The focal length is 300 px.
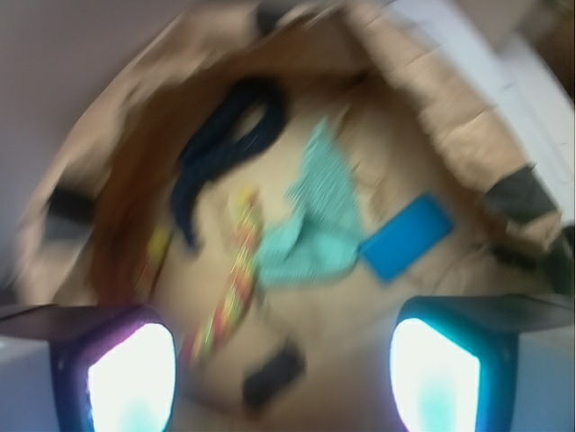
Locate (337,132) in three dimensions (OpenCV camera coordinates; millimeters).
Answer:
(46, -62, 209)

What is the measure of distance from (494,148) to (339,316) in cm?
13.1

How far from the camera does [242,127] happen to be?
0.688 feet

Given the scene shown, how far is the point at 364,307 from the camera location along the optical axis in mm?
193

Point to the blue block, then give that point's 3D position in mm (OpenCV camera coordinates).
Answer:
(407, 238), at (89, 12, 196)

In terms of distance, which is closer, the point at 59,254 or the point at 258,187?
the point at 59,254

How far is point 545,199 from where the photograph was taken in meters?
0.101

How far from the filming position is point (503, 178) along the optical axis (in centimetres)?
10.9

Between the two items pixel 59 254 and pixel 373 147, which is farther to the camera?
pixel 373 147

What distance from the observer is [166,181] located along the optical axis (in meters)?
0.207

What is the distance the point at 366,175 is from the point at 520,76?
142mm

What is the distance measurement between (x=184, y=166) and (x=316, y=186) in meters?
0.093

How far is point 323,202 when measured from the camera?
0.198 m

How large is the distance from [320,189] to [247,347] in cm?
11.7

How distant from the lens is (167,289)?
0.210 metres

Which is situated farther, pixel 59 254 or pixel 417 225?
pixel 417 225

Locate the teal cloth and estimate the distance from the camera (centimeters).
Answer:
(315, 225), 19.8 centimeters

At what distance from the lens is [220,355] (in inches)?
7.89

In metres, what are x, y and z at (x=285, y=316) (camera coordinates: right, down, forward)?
(0.008, 0.064, 0.198)
